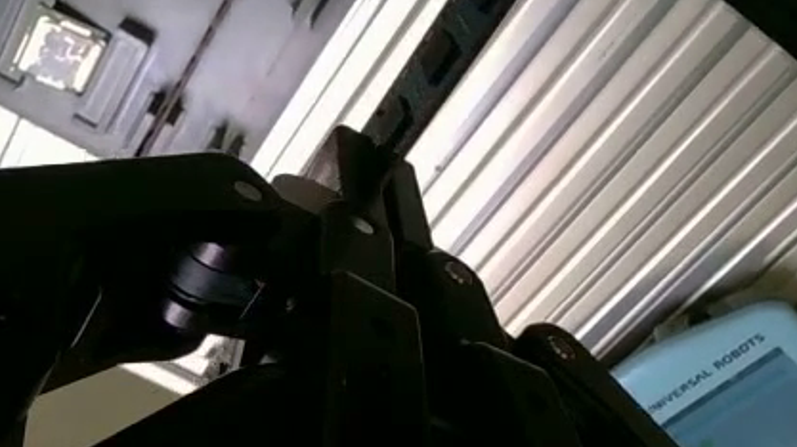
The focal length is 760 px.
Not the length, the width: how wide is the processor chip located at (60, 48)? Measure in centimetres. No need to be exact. 4 cm
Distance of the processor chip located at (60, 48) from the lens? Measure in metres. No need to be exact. 0.36 m
